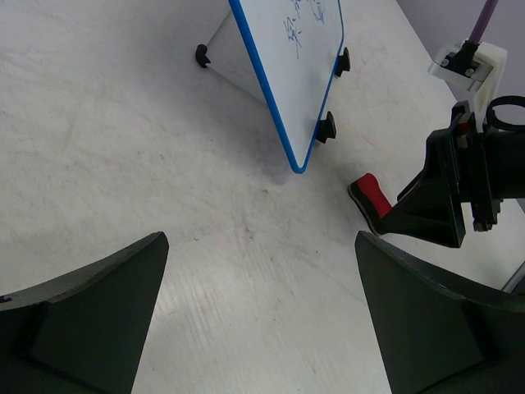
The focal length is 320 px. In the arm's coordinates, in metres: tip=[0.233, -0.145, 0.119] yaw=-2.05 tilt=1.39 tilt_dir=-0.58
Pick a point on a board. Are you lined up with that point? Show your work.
Board: pixel (292, 37)
Spot straight below the gripper: (186, 287)
Gap right in the image: about 0.045 m
Gap up in the image: about 0.209 m
Image right, in the arm's axes = (cos(yaw), sin(yaw)) = (cos(-2.05), sin(-2.05)) = (-0.461, -0.887)
Image up, in the arm's axes = (-sin(yaw), cos(yaw)) = (0.887, -0.461)
Move = gap right * image right + gap up * image up = 0.045 * (-0.461, -0.887) + 0.209 * (0.887, -0.461) = (0.165, -0.136) m
Target = tip + move = (0.233, -0.145) + (0.165, -0.136) = (0.398, -0.281) m
Length of the move = sqrt(0.165^2 + (-0.136)^2) = 0.214 m
Lined up (within 0.02 m)? 0.214 >= 0.02, so no
